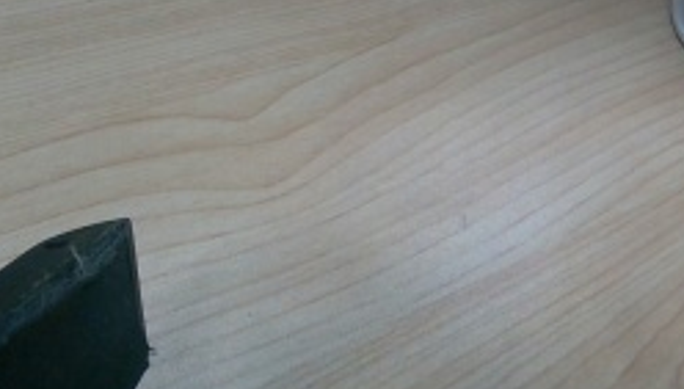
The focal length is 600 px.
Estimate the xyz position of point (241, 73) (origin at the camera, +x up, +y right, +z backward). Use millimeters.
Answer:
(36, -29, -181)

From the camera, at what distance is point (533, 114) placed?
0.577 feet

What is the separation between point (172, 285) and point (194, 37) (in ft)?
0.287

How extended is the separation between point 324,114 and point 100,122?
60 millimetres

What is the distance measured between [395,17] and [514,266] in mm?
99

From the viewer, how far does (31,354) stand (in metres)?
0.063

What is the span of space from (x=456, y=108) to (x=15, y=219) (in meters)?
0.119

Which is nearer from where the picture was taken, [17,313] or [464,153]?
[17,313]

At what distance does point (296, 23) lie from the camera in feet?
0.645

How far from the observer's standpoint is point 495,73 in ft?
0.610

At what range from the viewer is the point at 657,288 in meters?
0.141

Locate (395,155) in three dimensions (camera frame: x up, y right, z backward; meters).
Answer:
(0.010, 0.015, -0.164)

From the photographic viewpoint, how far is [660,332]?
13.4cm

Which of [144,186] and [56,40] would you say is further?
[56,40]

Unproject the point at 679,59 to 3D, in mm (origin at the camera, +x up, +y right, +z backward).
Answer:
(45, 113, -195)

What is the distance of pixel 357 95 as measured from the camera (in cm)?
17.7

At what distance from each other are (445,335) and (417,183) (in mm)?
43

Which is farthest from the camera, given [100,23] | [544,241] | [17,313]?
[100,23]

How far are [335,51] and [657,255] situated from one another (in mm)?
110

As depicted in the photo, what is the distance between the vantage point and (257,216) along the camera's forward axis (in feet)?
0.490

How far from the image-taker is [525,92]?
0.595 ft

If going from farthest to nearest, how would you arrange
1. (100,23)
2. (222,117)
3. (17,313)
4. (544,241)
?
(100,23) > (222,117) > (544,241) > (17,313)

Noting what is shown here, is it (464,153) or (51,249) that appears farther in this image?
(464,153)
